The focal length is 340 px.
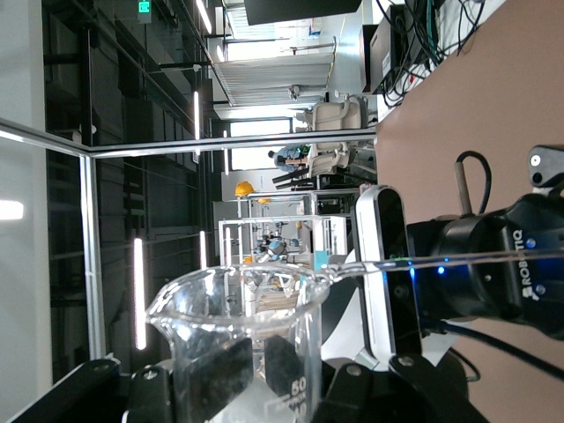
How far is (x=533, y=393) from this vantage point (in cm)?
52.1

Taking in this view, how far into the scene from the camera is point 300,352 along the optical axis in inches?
4.13

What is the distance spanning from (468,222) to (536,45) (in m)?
0.429

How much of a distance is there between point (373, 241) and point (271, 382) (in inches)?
4.63

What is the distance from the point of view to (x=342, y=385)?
10.4cm

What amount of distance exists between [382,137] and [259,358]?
1.233 metres

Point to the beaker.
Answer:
[239,348]

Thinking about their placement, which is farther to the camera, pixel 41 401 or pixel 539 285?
pixel 539 285

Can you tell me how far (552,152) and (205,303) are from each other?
181mm

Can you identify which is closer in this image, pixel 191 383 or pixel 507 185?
pixel 191 383

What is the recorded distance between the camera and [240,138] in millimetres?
1331

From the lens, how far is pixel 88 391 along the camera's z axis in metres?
0.090

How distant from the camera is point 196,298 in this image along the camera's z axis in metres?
0.126

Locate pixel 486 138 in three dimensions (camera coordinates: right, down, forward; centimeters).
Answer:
(36.1, -13.3, 60.4)

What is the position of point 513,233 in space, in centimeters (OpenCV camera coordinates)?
(12.9, 1.2, 19.1)

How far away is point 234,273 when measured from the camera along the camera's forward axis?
135 mm

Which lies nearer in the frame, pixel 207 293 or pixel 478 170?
pixel 207 293

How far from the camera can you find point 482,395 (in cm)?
66.0
